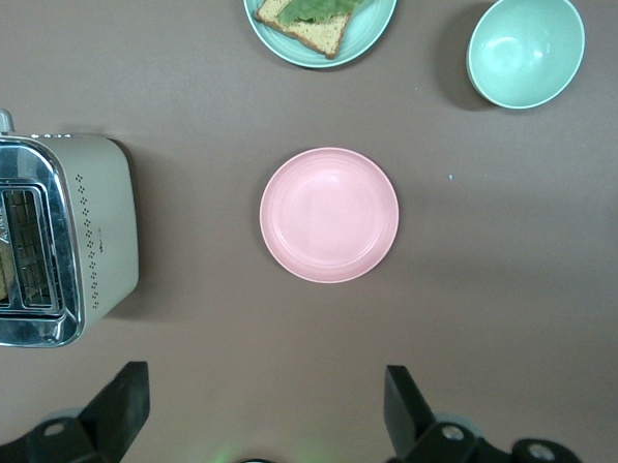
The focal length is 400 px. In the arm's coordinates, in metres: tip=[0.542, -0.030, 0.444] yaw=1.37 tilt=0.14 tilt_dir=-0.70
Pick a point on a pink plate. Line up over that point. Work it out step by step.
Pink plate: pixel (329, 215)
Where the gripper would land: (305, 215)
Error right in the image ≈ 0.037 m
Error up in the image ≈ 0.000 m
Image right, in the arm's axes = (cos(yaw), sin(yaw)) = (cos(1.37), sin(1.37)) = (0.199, 0.980)
Image up, in the arm's axes = (-sin(yaw), cos(yaw)) = (-0.980, 0.199)
Move = error right × image right + error up × image up = 0.037 × (0.199, 0.980) + 0.000 × (-0.980, 0.199) = (0.007, 0.036) m
Target = tip + move = (0.542, -0.030) + (0.007, 0.036) = (0.549, 0.006) m
Distance to move = √(0.007² + 0.036²) = 0.037 m
Lined up before moving (within 0.02 m)? 0.037 ≥ 0.02, so no
